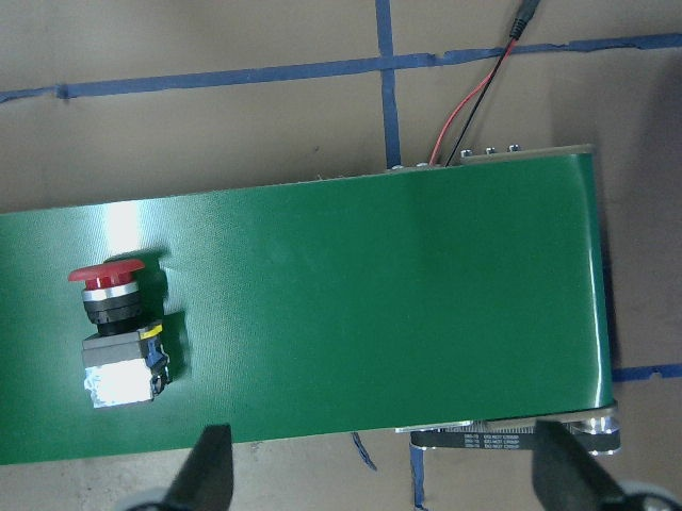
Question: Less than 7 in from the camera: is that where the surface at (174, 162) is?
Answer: no

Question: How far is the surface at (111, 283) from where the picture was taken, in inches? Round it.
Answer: around 11 in

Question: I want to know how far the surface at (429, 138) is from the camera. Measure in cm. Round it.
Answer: around 36 cm

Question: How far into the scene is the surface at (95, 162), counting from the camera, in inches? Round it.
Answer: around 14 in

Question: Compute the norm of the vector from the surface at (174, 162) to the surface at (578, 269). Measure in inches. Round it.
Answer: around 11 in

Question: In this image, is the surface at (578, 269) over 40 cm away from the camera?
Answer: no

